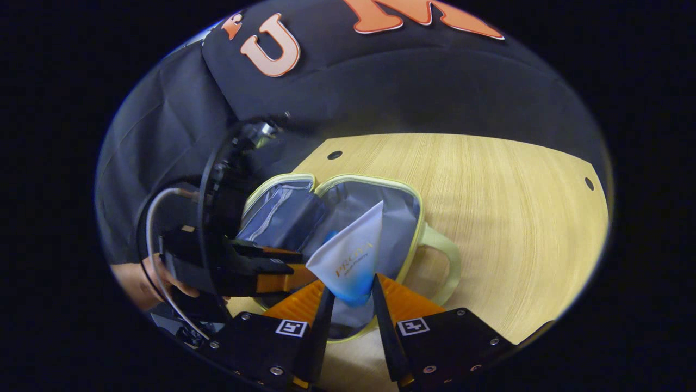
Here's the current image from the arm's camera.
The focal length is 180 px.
<question>In terms of depth, which comes first from the camera: pixel x=253, y=310 or pixel x=293, y=156?</question>
<answer>Between pixel x=253, y=310 and pixel x=293, y=156, the one that comes first in depth is pixel x=253, y=310.</answer>
<question>In the actual world, pixel x=285, y=236 is how far from pixel x=405, y=81?</question>
<answer>As the crow flies, pixel x=285, y=236 to pixel x=405, y=81 is 478 mm.</answer>
<question>Not the pixel distance, the real one: how far is pixel x=369, y=178 from pixel x=442, y=208?</question>
<answer>The estimated distance from pixel x=442, y=208 to pixel x=369, y=178 is 153 mm.</answer>
<question>How far is pixel x=253, y=310 away from pixel x=293, y=156?</question>
<answer>Between pixel x=253, y=310 and pixel x=293, y=156, the distance is 701 mm.</answer>
<question>How far is pixel x=285, y=236 from me, looking through this camera?</question>
<answer>The camera is separated from pixel x=285, y=236 by 281 mm.</answer>
<question>Depth estimate for pixel x=369, y=178, please.</question>
<answer>The estimated depth of pixel x=369, y=178 from the camera is 309 mm.</answer>
<question>Would pixel x=442, y=208 be more than 200 mm from the camera in this shot?</question>
<answer>yes</answer>
<question>How far does the camera sit from pixel x=281, y=232?</question>
<answer>Pixel x=281, y=232 appears at a camera distance of 283 mm.</answer>
